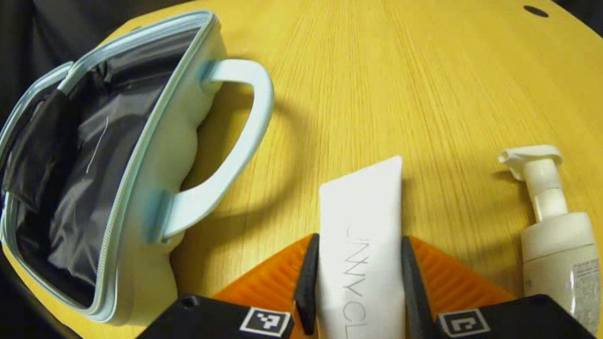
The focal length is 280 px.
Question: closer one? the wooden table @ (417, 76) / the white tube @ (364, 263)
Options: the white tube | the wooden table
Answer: the white tube

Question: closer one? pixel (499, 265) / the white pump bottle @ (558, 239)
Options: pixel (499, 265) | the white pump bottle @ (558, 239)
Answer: the white pump bottle @ (558, 239)

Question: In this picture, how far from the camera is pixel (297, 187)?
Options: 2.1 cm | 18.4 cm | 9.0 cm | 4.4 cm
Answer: 18.4 cm

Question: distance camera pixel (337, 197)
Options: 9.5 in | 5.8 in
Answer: 5.8 in

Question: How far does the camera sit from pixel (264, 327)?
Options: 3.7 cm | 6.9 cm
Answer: 6.9 cm

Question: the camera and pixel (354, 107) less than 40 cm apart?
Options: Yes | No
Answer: Yes

